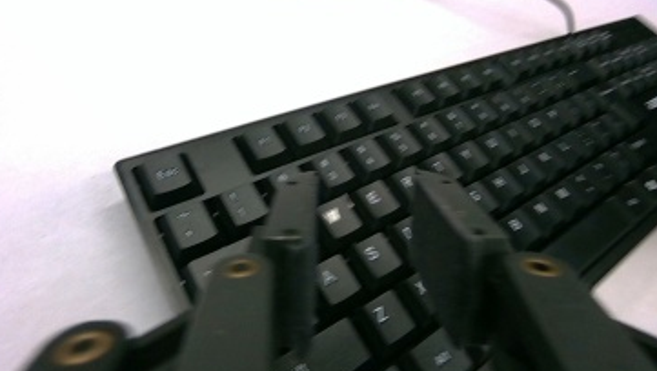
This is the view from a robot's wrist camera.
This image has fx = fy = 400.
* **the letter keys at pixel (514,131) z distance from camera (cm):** 19.8
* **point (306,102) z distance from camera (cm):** 20.6
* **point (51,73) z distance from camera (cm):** 17.7
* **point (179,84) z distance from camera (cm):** 19.1
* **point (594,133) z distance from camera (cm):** 21.7
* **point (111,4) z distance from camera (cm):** 21.3
